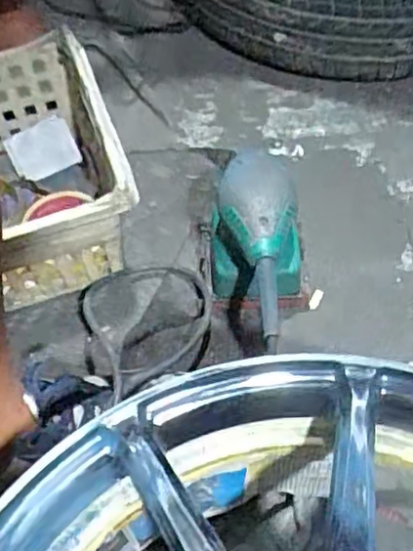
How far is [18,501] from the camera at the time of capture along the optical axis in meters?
0.345

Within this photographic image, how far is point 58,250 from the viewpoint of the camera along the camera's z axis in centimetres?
61.7

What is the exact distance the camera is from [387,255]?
0.686 metres

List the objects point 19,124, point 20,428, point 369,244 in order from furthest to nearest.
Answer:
point 19,124 > point 369,244 > point 20,428

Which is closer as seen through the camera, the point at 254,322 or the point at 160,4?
the point at 254,322

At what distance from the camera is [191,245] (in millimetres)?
705

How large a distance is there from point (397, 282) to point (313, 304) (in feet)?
0.301

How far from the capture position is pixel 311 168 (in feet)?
2.551

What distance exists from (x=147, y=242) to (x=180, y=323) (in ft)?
0.397

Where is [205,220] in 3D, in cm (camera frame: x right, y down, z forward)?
(-0.1, -6.2, 73.8)

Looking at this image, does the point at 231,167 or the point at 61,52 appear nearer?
the point at 231,167

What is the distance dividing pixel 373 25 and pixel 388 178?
0.564ft

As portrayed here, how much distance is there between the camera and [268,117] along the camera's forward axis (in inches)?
32.55

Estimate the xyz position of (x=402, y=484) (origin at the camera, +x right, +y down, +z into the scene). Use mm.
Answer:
(138, 147, 438)

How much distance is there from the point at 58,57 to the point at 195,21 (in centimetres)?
28.8

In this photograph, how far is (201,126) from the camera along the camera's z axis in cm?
83.9

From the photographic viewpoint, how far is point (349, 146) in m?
0.780

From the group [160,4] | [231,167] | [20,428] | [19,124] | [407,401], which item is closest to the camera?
[407,401]

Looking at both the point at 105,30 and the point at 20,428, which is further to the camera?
the point at 105,30

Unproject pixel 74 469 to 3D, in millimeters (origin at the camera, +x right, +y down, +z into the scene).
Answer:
(-76, 111, 362)

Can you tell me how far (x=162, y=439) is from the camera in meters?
0.388

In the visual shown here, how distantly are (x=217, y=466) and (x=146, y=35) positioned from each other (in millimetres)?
732

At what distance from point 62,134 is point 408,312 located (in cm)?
44.6
